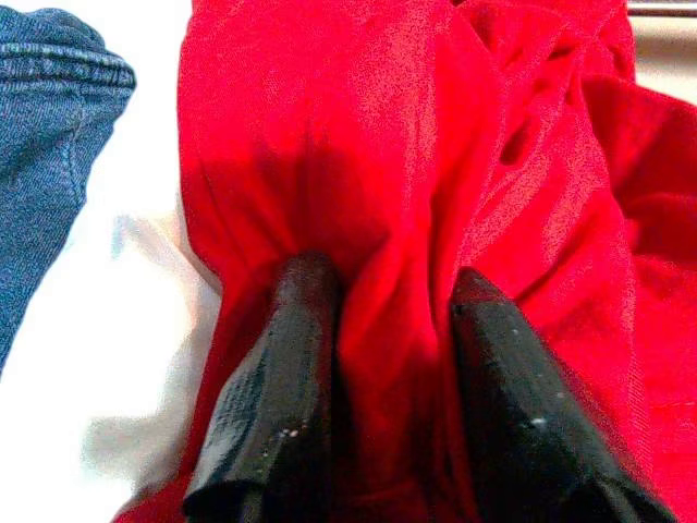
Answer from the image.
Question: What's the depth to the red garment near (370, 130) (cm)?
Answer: 8.6

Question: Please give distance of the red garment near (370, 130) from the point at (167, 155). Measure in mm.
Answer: 65

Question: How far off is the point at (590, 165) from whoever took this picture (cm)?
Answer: 12.3

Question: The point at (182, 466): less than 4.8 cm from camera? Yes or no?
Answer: no

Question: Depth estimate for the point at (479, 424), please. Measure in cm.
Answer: 6.7

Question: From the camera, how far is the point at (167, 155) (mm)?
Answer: 121

